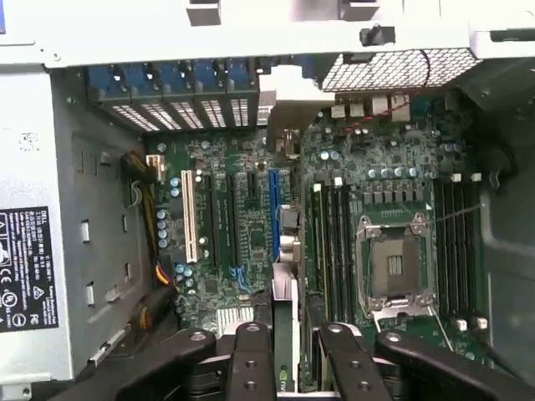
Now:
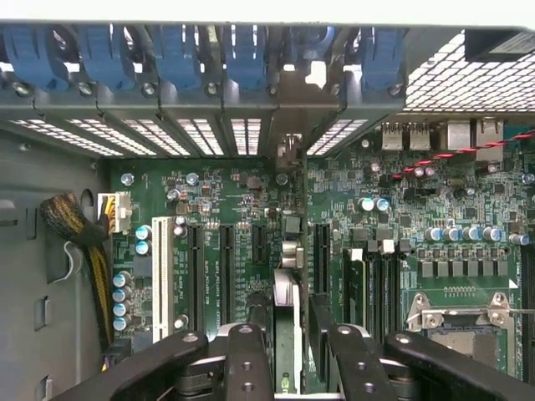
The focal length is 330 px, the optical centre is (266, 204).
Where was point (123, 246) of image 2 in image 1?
[161, 192]
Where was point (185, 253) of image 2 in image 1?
[204, 195]
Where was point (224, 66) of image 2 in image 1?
[226, 71]
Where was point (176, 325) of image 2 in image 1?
[201, 241]
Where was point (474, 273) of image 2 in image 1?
[400, 199]
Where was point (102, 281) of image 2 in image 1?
[150, 214]
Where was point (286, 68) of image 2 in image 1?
[258, 71]
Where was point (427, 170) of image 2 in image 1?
[363, 130]
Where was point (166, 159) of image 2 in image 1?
[187, 132]
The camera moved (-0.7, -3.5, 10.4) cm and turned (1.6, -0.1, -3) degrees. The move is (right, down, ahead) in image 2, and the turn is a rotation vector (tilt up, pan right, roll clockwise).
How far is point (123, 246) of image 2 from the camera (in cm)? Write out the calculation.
Same point in image 1: (161, 192)
Lens distortion: small
Without the rotation = (161, 192) rotated by (-1.6, 0.1, 3) degrees = (162, 196)
Parallax in y = 196 − 246 = -50 px
Pixels from centre = 196 − 204 = -8 px
Depth = (focal length × move down − pixels from centre × move ahead) ÷ parallax = (330 × (-3.5) − (-8) × 10.4) ÷ (-50) = (-1155 − (-83.2)) ÷ (-50) = -1071.8 ÷ (-50) = 21.4 cm
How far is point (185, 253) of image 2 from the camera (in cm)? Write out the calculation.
Same point in image 1: (204, 195)
Lens distortion: small
Without the rotation = (204, 195) rotated by (-1.6, 0.1, 3) degrees = (205, 201)
Parallax in y = 201 − 253 = -52 px
Pixels from centre = 201 − 204 = -3 px
Depth = (focal length × move down − pixels from centre × move ahead) ÷ parallax = (330 × (-3.5) − (-3) × 10.4) ÷ (-52) = (-1155 − (-31.2)) ÷ (-52) = -1123.8 ÷ (-52) = 21.6 cm
